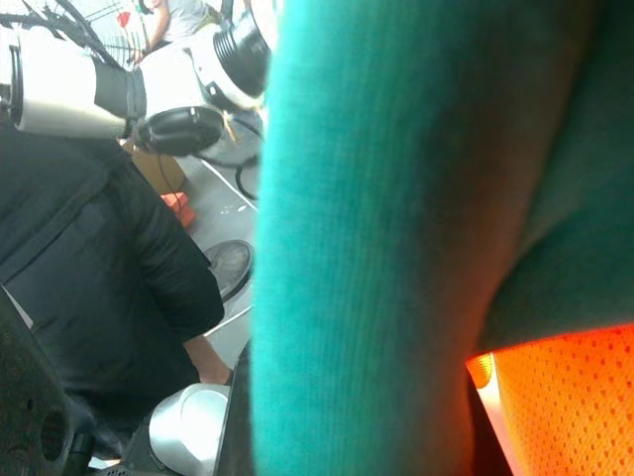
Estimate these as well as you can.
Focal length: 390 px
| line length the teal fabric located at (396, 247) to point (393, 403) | 1 inch. |
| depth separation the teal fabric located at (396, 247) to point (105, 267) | 23 inches. |
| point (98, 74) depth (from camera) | 11 inches. |
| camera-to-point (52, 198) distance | 22 inches. |
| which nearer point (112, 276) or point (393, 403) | Point (393, 403). |
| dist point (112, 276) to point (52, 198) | 6 inches. |
